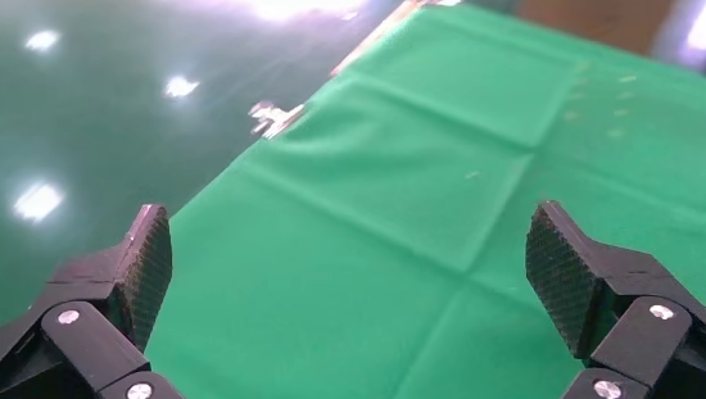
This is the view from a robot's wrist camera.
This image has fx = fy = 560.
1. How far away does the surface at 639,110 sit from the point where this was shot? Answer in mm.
901 millimetres.
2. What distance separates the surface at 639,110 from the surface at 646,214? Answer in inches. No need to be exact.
9 inches.
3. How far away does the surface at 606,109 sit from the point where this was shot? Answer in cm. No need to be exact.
89 centimetres.
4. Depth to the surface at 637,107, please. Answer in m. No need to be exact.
0.91 metres.
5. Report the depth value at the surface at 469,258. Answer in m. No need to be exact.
0.66 metres.
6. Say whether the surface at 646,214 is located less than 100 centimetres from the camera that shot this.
Yes.
